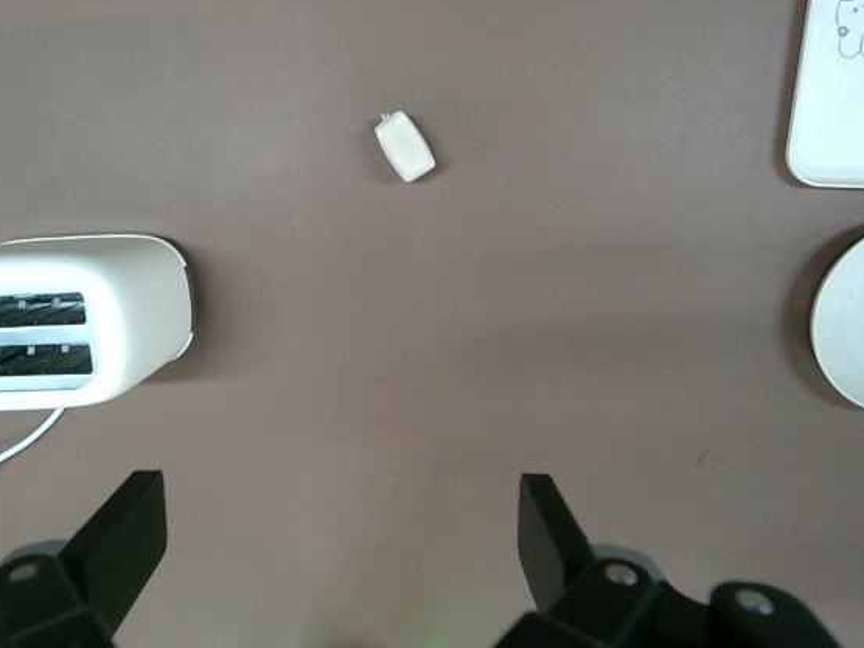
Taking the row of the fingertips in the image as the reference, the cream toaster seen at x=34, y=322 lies above it.
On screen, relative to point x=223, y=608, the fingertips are higher.
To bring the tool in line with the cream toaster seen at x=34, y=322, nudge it left.
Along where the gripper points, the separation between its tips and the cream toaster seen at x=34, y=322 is 33.0 cm.
